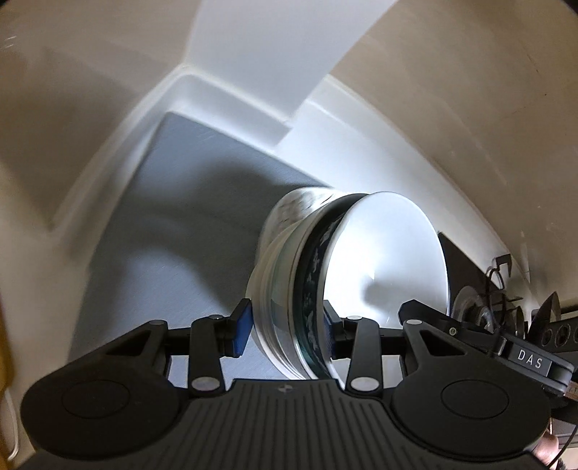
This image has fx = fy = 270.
Which one is more distant from the lens: pixel [113, 329] or pixel [314, 358]?
Answer: Pixel [113, 329] is further.
Let me know whether pixel [307, 453] is farther from the camera than 70mm. True or false?
Answer: false
Give a pixel on a flat grey liner mat, and its distance along the optical axis in millimetres. If it isn't there, say 'missing'.
Answer: [173, 203], 248mm
